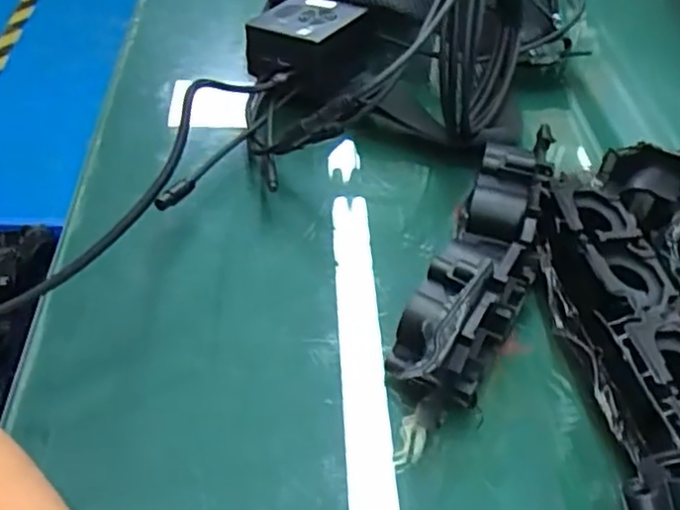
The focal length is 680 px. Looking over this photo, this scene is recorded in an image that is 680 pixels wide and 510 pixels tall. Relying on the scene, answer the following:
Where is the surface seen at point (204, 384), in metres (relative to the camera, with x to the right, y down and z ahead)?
(-0.072, 0.069, 0.359)

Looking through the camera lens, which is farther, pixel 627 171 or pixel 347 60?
pixel 347 60

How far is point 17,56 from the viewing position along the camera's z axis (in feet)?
5.799

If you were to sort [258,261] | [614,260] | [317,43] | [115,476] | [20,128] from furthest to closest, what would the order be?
[20,128] > [317,43] > [258,261] > [614,260] > [115,476]

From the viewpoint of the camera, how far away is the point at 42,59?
1741 mm

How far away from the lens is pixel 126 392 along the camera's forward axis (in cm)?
36.3

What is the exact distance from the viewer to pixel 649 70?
1012mm

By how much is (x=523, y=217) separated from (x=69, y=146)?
4.875ft

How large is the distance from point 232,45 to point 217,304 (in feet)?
1.012

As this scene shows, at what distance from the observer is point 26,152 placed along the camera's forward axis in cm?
163.1

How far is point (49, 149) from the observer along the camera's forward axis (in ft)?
5.428

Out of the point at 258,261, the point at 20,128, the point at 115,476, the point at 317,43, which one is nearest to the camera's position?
the point at 115,476

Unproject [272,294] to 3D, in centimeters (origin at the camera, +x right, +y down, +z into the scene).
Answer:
(-4.1, 2.4, 41.1)

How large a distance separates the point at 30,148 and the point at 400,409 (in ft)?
4.948

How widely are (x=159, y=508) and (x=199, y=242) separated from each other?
176 millimetres

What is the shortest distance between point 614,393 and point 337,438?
14.7 centimetres

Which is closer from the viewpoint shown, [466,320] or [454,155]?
[466,320]

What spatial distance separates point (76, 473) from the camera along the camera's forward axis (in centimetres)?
33.1

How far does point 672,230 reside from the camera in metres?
0.410

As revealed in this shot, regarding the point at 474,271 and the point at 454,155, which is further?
the point at 454,155

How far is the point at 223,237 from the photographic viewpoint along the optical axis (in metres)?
0.443

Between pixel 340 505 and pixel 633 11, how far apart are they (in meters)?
0.917

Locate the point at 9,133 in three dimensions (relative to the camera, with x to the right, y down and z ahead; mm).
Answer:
(-811, -299, 1654)
